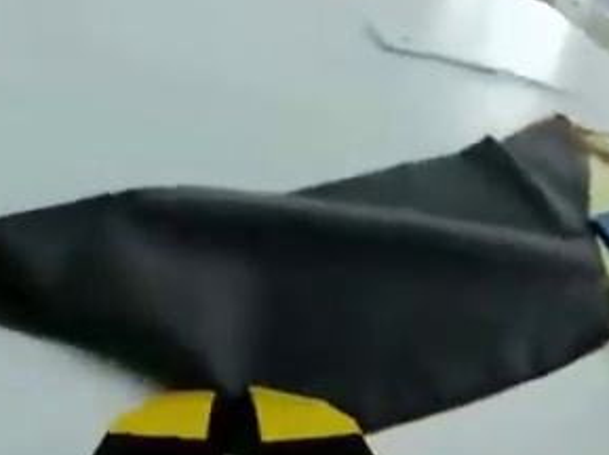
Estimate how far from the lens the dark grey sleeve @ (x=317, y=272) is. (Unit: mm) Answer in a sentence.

In this image, the depth of the dark grey sleeve @ (x=317, y=272) is roughly 159 millimeters.

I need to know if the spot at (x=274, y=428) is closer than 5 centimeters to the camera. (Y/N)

N

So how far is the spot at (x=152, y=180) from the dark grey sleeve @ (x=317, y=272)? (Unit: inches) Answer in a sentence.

The real-world distance between the spot at (x=152, y=180) and the dark grey sleeve @ (x=317, y=272) is approximately 3.4 inches.

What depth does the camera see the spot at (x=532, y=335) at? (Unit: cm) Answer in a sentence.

In camera coordinates, the spot at (x=532, y=335) has a depth of 17.1 centimeters.

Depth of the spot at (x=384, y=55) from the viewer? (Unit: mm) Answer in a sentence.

The spot at (x=384, y=55) is at a depth of 359 millimeters.

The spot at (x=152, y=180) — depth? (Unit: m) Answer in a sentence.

The spot at (x=152, y=180) appears at a camera distance of 0.191 meters.

